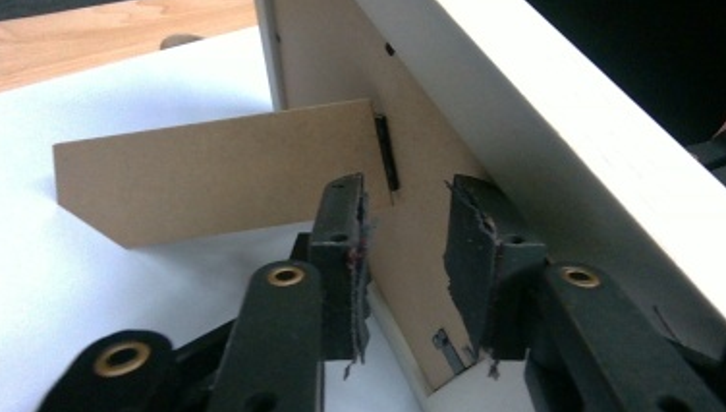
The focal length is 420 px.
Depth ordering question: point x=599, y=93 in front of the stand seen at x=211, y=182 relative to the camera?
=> yes
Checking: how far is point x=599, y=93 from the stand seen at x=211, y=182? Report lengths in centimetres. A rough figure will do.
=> 17
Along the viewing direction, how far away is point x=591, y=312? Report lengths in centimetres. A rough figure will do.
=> 6
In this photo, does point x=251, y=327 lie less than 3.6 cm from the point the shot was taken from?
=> no
